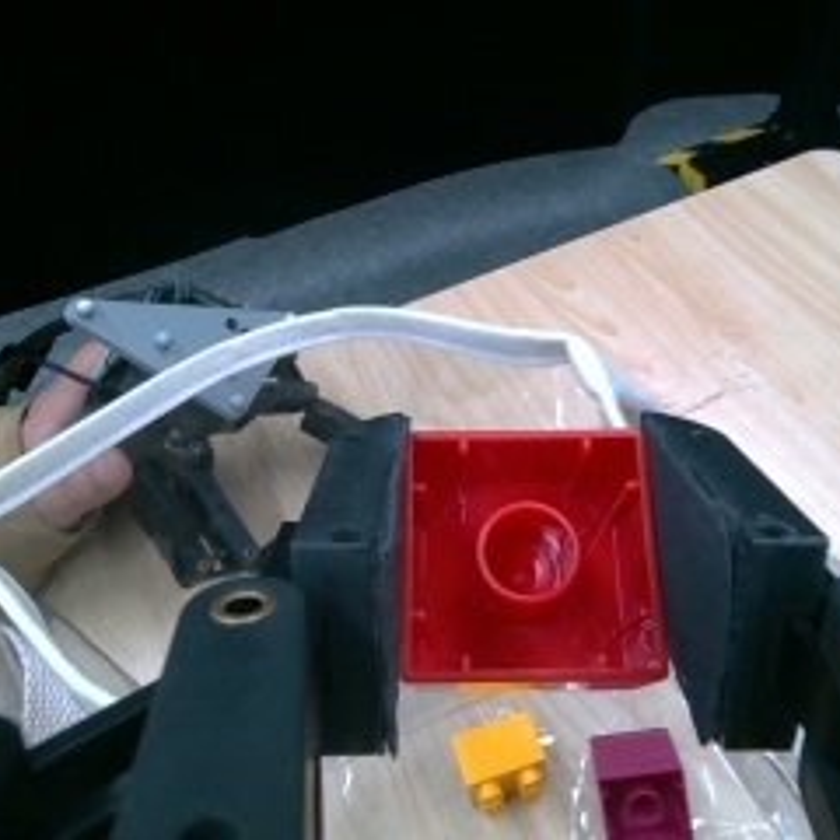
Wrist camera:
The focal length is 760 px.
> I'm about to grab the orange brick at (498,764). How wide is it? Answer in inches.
The orange brick at (498,764) measures 1.3 in across.
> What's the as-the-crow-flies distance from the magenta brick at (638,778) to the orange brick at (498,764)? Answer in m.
The estimated distance from the orange brick at (498,764) to the magenta brick at (638,778) is 0.051 m.
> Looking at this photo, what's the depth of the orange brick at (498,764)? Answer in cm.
The z-distance from the camera to the orange brick at (498,764) is 28.0 cm.
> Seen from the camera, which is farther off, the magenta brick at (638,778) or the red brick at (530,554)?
Of the magenta brick at (638,778) and the red brick at (530,554), the more remote from the camera is the magenta brick.
